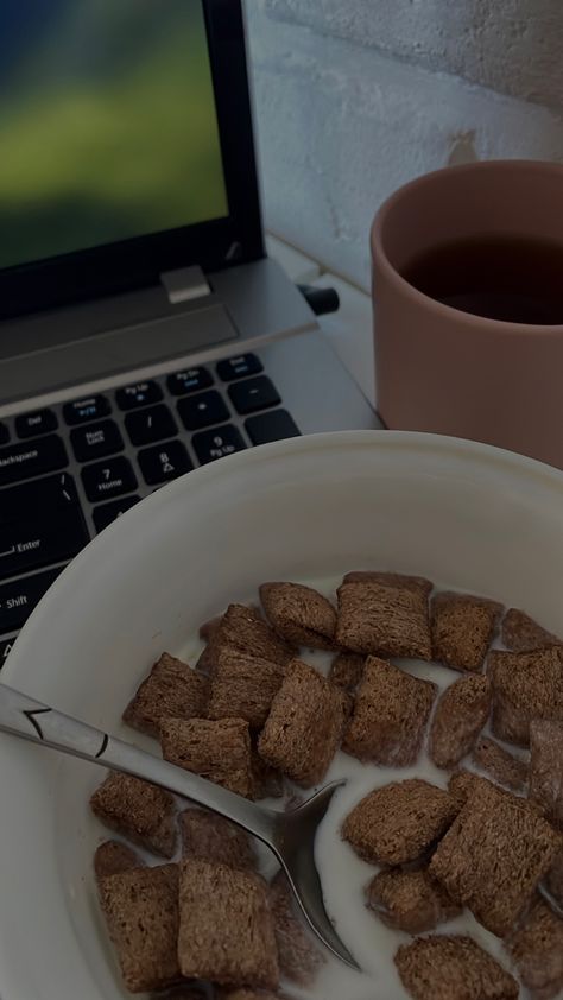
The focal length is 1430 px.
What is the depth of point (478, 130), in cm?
36.1
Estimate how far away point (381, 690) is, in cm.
29.4
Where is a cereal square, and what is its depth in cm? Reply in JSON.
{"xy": [226, 926], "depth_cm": 26.0}
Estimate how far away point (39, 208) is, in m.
0.354
